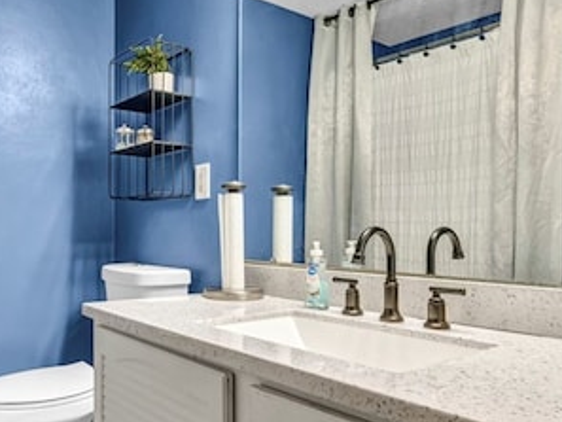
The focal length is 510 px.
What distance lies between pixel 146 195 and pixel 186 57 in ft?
2.00

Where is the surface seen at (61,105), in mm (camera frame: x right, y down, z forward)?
(-1034, -496, 2286)

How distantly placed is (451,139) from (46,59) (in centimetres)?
183

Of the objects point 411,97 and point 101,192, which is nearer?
point 411,97

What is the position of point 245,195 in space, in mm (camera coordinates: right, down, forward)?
(-131, -49, 1726)

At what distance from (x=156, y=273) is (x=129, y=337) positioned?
0.70m

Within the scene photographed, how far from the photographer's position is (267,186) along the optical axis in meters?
1.70

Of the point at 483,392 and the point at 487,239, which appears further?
the point at 487,239

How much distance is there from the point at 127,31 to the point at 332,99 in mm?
1332

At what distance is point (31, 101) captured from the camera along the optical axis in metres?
2.19

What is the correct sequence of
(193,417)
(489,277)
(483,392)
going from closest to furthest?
(483,392)
(193,417)
(489,277)

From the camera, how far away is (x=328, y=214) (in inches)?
59.9

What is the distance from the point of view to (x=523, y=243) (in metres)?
1.14

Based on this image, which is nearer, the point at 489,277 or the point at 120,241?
the point at 489,277

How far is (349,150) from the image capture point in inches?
58.6

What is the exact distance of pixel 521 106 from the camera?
3.82 feet

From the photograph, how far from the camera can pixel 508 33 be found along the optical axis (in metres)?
1.19

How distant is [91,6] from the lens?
7.90 feet

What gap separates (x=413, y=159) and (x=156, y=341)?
2.50ft

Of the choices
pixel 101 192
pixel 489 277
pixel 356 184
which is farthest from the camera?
pixel 101 192

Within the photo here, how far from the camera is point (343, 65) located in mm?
1511

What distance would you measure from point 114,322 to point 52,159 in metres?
1.35

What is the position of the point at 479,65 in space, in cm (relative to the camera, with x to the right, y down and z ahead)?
(43, -32, 124)
